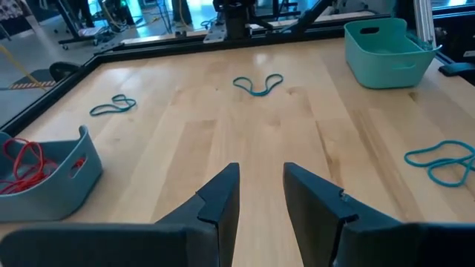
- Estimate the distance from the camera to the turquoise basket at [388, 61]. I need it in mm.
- 330 millimetres
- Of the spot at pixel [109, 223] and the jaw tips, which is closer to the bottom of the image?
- the spot at pixel [109, 223]
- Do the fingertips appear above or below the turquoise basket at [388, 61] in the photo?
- below
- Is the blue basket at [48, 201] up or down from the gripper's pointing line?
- down
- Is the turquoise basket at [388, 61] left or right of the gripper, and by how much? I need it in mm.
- 196 millimetres right
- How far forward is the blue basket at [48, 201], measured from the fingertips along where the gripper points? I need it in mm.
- 99 millimetres
